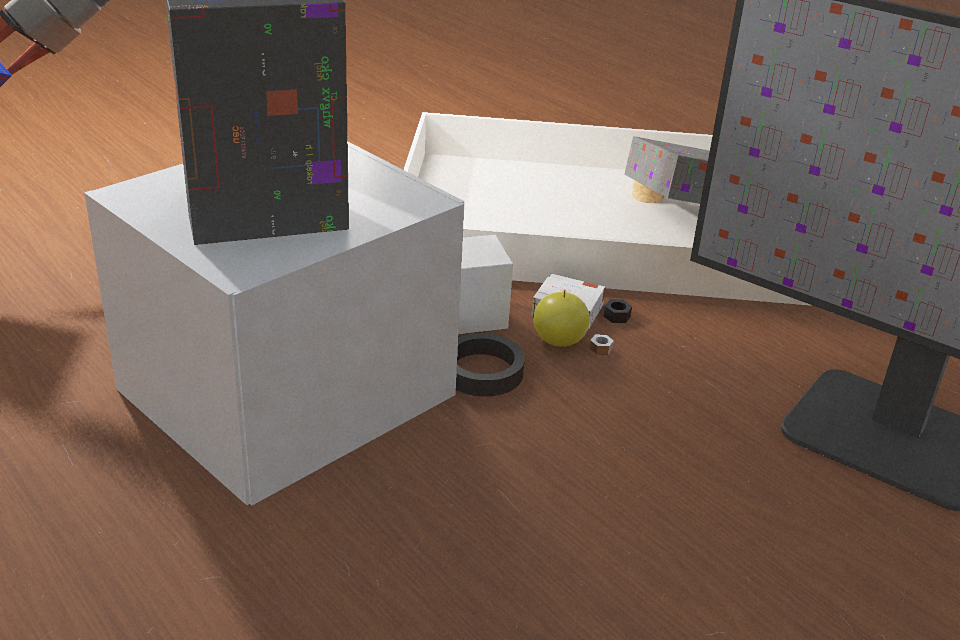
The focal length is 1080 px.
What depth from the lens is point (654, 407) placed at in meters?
1.288

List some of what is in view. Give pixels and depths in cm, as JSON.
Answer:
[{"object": "nut", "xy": [601, 344], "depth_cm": 137.0}, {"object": "box", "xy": [261, 116], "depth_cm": 99.8}]

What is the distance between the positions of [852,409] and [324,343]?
63.6 centimetres

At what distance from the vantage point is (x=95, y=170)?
1743 millimetres

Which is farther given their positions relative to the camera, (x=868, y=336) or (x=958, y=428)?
(x=868, y=336)

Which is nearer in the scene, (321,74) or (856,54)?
(321,74)

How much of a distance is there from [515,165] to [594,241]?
1.315 ft

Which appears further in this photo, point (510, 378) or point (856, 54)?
point (510, 378)

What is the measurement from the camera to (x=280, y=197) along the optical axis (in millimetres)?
1047

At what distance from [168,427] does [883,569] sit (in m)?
0.764

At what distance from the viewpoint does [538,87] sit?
2.154 metres

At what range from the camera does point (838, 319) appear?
1.476m

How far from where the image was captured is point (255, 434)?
3.517 feet

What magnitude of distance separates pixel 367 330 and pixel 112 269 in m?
0.280

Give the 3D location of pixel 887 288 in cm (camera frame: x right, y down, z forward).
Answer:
(44.4, -3.4, 118.1)

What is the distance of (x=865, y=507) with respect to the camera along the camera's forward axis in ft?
3.799

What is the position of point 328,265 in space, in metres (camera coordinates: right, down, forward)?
(-0.146, -0.053, 1.045)

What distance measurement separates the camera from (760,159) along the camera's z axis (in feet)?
3.960
